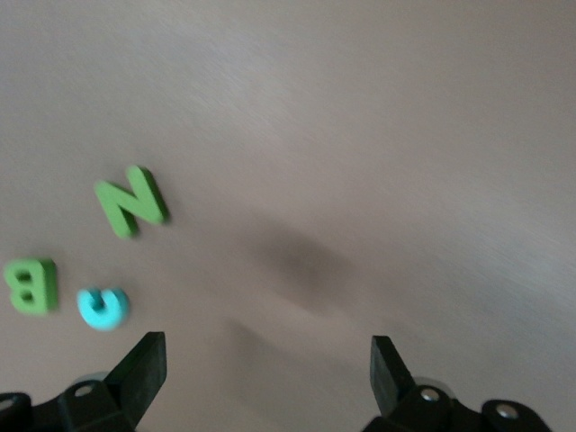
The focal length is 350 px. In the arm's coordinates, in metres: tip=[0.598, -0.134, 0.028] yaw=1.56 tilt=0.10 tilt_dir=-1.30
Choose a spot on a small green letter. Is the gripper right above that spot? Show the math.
Small green letter: at (121, 204)
Spot straight below the gripper: (277, 324)
Offset right in the image ≈ -0.083 m
Offset up in the image ≈ 0.069 m
Image right, in the arm's axes = (cos(yaw), sin(yaw)) = (cos(1.56), sin(1.56)) = (0.011, 1.000)
Image up, in the arm's axes = (-sin(yaw), cos(yaw)) = (-1.000, 0.011)
Move = offset right × image right + offset up × image up = -0.083 × (0.011, 1.000) + 0.069 × (-1.000, 0.011) = (-0.070, -0.082) m
Target = tip + move = (0.598, -0.134) + (-0.070, -0.082) = (0.528, -0.216) m
Length of the move = √((-0.070)² + (-0.082)²) = 0.108 m
Lined up (within 0.02 m)? 0.108 ≥ 0.02, so no
